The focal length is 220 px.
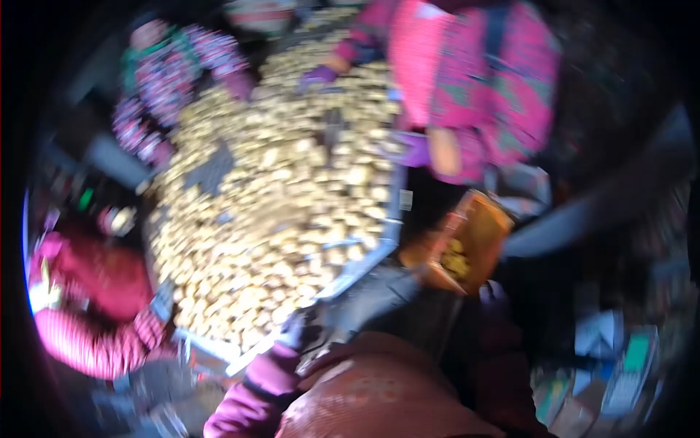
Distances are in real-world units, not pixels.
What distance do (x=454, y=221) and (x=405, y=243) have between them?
1.769 feet

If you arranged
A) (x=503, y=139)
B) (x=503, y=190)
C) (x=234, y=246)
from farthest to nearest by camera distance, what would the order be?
(x=503, y=190) → (x=234, y=246) → (x=503, y=139)

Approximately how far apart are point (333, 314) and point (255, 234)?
0.790 metres

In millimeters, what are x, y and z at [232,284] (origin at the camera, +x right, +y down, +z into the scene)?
(-354, 144, 513)

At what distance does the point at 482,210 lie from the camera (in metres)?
0.704

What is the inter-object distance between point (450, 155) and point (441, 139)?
0.037 meters

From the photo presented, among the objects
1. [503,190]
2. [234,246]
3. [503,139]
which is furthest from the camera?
[503,190]

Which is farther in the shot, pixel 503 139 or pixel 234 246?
pixel 234 246

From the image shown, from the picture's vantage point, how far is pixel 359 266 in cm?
47.0

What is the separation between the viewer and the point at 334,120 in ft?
2.014

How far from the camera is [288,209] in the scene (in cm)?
53.4

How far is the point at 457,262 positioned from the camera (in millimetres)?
954

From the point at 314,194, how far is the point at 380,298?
2.735ft

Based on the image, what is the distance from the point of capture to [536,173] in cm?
71.3

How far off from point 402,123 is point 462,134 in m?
0.214

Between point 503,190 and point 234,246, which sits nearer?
point 234,246

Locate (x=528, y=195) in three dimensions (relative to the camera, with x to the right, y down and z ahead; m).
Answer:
(0.702, -0.152, 0.767)

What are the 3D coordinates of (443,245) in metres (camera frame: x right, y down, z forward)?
(0.247, 0.046, 0.675)

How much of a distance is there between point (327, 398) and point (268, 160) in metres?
0.561

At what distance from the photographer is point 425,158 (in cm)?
44.1

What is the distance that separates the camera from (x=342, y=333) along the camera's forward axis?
1.155 m

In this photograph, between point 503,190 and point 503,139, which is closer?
point 503,139

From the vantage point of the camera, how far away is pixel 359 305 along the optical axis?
117.1cm
